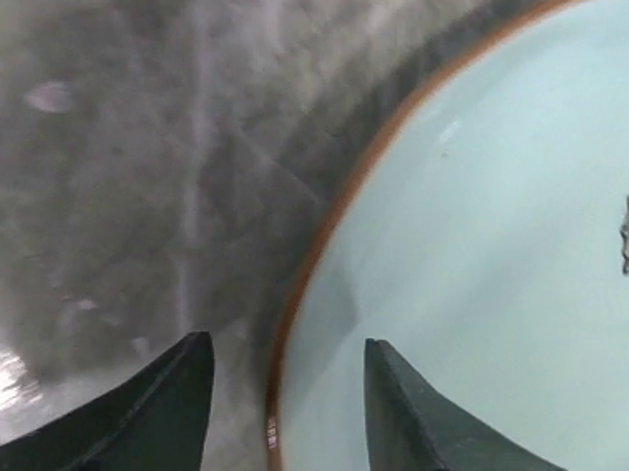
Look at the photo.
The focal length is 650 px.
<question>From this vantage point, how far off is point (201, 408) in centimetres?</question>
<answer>The distance between the camera and point (201, 408) comes out to 14 cm.</answer>
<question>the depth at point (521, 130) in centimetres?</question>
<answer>Measured from the camera, point (521, 130) is 17 cm away.</answer>
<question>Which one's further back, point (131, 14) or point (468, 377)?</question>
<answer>Of point (131, 14) and point (468, 377), the one with the larger depth is point (468, 377).</answer>
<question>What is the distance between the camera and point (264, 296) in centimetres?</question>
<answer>The z-distance from the camera to point (264, 296) is 16 cm.</answer>
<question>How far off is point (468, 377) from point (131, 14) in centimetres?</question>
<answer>The straight-line distance between point (131, 14) and point (468, 377) is 13 cm.</answer>
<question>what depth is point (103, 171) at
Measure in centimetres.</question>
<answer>Measured from the camera, point (103, 171) is 14 cm away.</answer>
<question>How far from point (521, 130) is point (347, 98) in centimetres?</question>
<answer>Going straight from point (347, 98) to point (521, 130) covers 5 cm.</answer>
